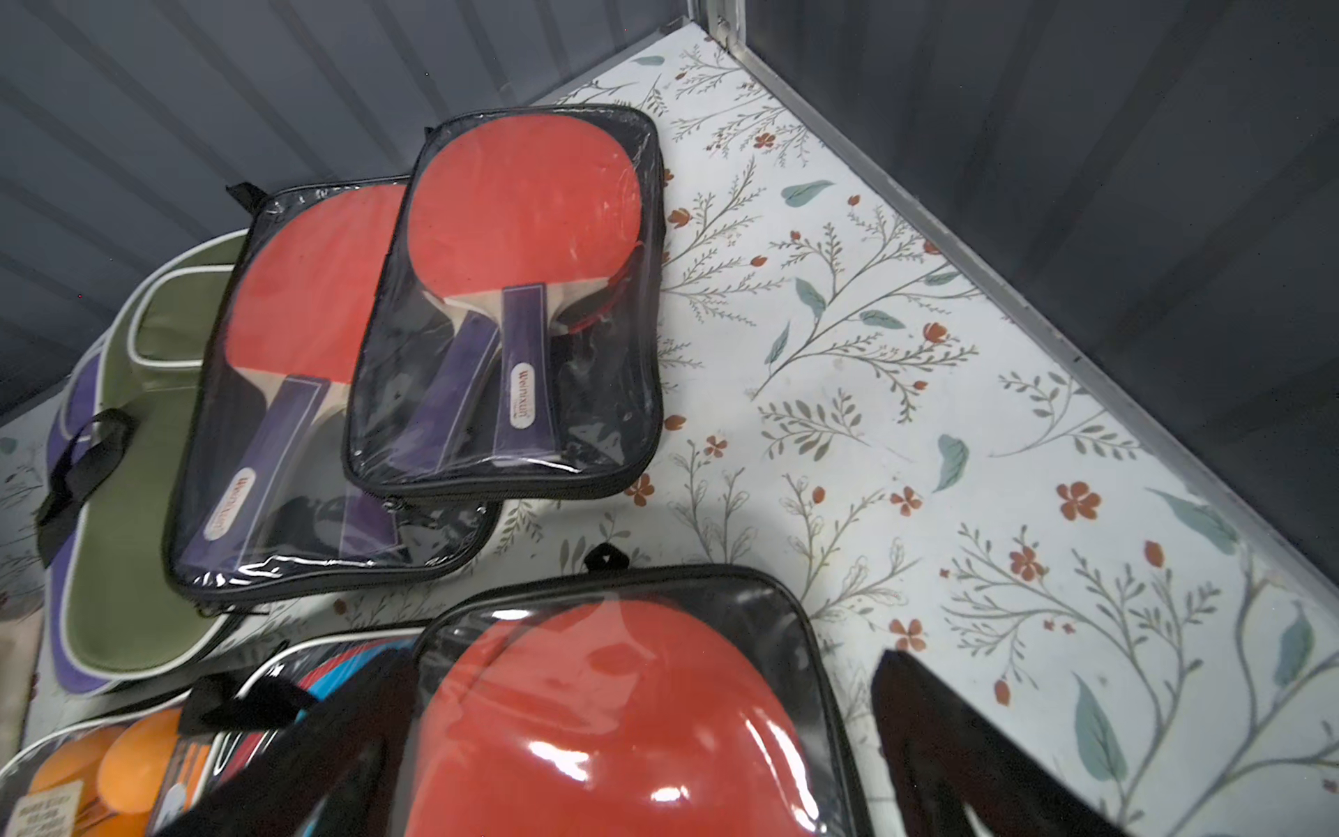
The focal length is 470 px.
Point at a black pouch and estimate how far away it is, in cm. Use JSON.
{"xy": [504, 399], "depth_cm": 24.4}
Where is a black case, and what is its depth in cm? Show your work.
Pixel: (602, 341)
Endpoints: (377, 301), (658, 305)
Size in the image = sqrt((658 - 377)**2 + (305 - 301)**2) = 281 px
True size ~ 16.8 cm
Depth = focal length * true size / size in the image = 470 * 16.8 / 281 = 28.1 cm
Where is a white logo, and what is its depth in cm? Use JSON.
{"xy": [220, 521], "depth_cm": 23.5}
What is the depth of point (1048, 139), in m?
0.239
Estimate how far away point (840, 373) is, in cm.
25.9
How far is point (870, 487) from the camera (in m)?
0.233
